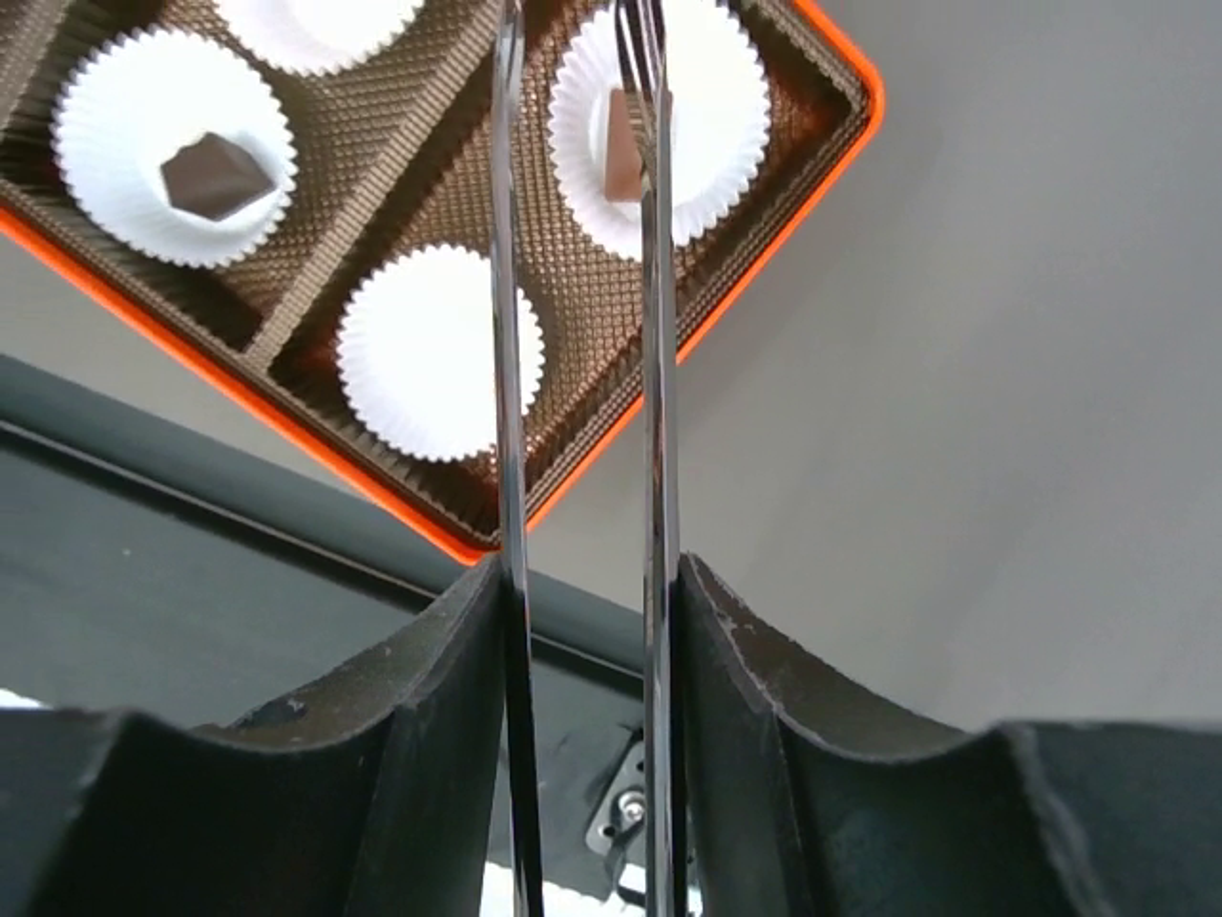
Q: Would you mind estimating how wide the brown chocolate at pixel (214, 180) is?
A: Roughly 0.032 m.
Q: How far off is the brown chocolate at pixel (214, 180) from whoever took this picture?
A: Depth: 0.249 m.
